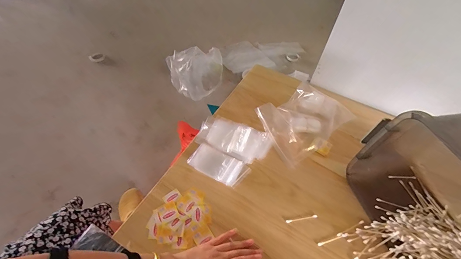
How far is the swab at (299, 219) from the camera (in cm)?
54.7
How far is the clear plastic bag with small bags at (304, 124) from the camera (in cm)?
68.6
